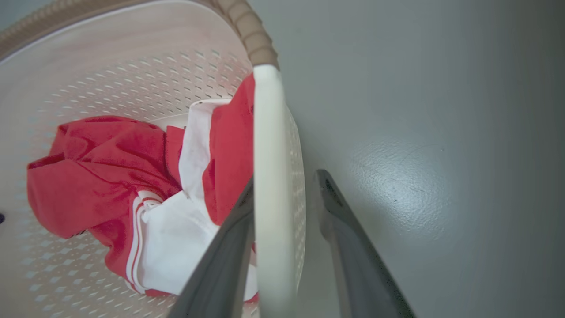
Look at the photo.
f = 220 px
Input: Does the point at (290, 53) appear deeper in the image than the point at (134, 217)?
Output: yes
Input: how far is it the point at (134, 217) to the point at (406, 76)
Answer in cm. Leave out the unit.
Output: 26.5
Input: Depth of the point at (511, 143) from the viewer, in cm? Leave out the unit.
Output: 16.4
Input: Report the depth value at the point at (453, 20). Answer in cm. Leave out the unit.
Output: 18.3
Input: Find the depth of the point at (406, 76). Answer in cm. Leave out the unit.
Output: 19.3
